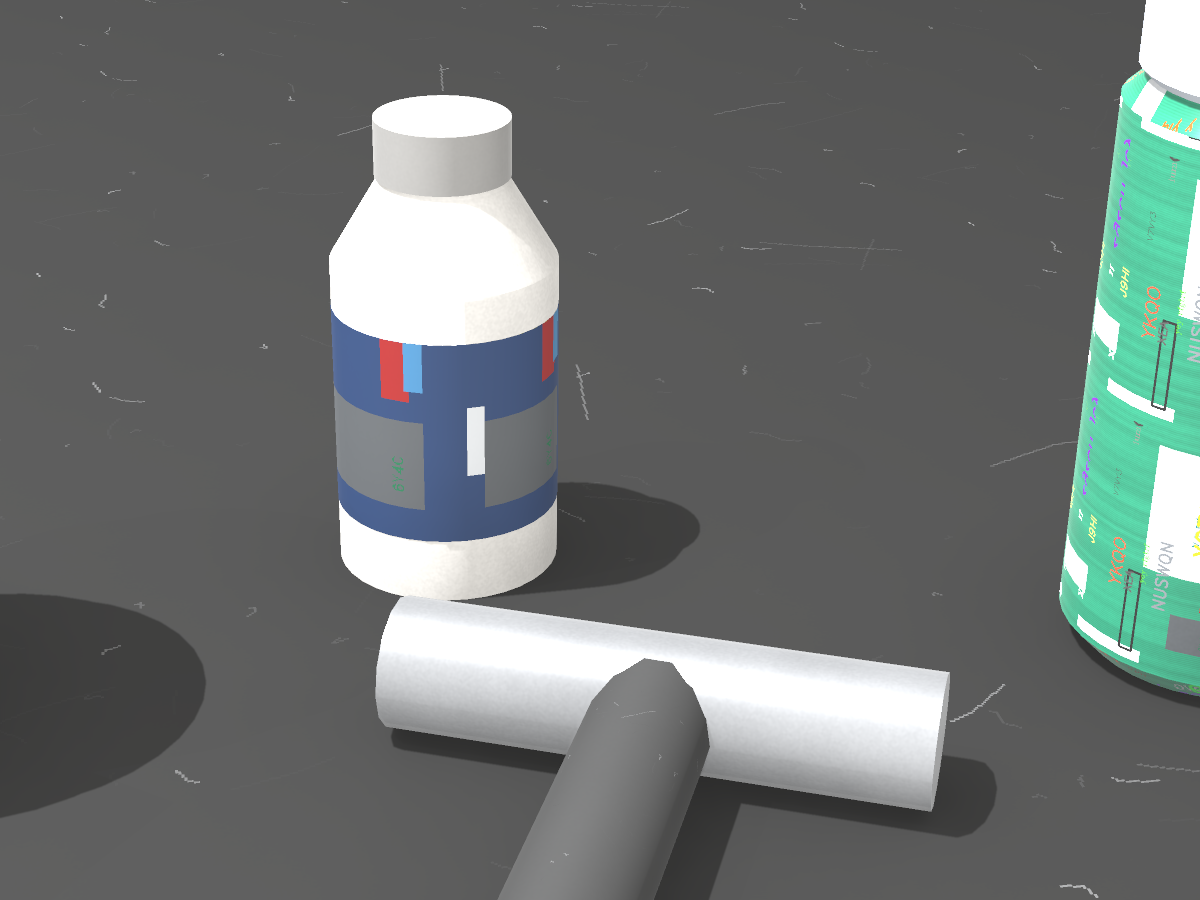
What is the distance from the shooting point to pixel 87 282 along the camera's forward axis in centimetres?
66.5

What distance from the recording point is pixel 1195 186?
419mm

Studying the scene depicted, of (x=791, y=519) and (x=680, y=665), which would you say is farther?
(x=791, y=519)

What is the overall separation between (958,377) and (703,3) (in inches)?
15.75

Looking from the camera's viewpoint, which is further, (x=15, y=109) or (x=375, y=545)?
(x=15, y=109)

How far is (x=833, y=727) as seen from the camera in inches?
16.42

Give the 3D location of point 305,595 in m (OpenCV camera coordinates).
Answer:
(-0.066, 0.033, 0.499)

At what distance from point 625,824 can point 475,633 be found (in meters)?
0.07

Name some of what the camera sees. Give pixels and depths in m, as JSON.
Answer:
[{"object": "hammer", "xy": [652, 728], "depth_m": 0.407}]

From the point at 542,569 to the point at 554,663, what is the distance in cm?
8.1

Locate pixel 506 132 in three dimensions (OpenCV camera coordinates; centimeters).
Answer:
(-2.0, -6.7, 47.0)

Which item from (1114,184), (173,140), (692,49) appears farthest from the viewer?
(692,49)

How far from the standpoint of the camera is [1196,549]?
17.58 inches

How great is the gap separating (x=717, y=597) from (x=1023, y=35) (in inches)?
19.67

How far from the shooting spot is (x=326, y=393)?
596mm

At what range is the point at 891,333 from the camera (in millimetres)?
640

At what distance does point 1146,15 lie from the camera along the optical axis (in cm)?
43.1

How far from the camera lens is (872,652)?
18.91 inches
